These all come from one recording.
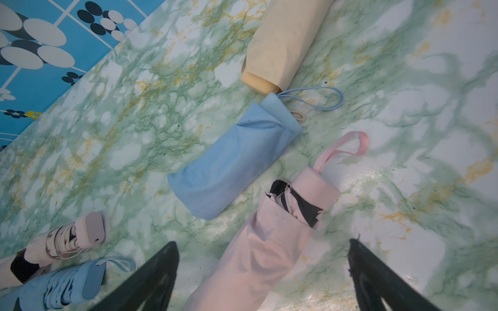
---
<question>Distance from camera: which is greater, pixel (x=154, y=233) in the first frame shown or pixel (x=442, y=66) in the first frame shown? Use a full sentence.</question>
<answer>Between pixel (x=154, y=233) in the first frame shown and pixel (x=442, y=66) in the first frame shown, the one lying at greater depth is pixel (x=154, y=233) in the first frame shown.</answer>
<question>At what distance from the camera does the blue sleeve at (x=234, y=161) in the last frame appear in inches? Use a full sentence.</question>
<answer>Looking through the camera, the blue sleeve at (x=234, y=161) in the last frame is about 7.3 inches away.</answer>
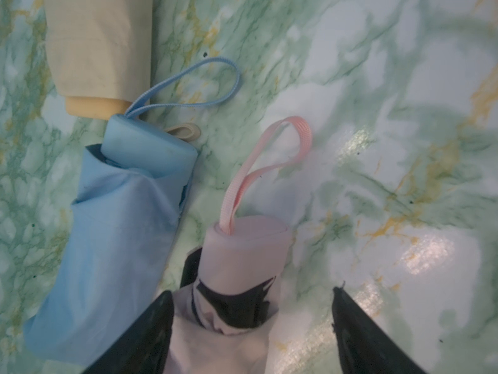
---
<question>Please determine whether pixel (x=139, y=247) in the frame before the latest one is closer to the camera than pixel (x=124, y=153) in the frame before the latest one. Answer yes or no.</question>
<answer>Yes.</answer>
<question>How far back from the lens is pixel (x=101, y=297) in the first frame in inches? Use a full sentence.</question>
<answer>The distance from the camera to pixel (x=101, y=297) in the first frame is 10.9 inches.</answer>
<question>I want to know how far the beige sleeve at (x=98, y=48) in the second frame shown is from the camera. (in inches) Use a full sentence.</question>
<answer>The image puts the beige sleeve at (x=98, y=48) in the second frame shown at a depth of 4.7 inches.</answer>
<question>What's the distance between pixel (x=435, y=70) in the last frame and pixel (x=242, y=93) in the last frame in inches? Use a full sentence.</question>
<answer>A straight line from pixel (x=435, y=70) in the last frame to pixel (x=242, y=93) in the last frame would be 4.1 inches long.</answer>
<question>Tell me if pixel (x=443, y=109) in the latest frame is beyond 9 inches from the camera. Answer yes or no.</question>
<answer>No.</answer>
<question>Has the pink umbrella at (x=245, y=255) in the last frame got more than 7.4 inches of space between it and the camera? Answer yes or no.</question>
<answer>No.</answer>
